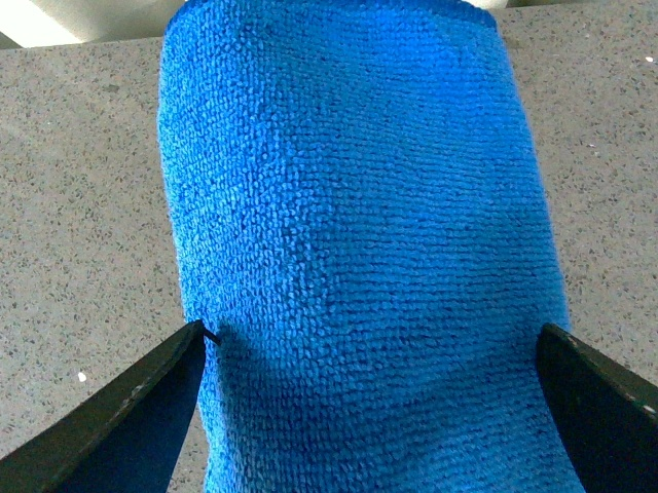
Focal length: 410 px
How far vertically does the towel seen at <360, 257> sit from the gripper's forward line, in the gripper's own frame?
A) 2 cm down B) 2 cm up
-> B
What distance is the towel seen at <360, 257> from the camera at?
A) 9 cm B) 6 cm C) 13 cm
-> A
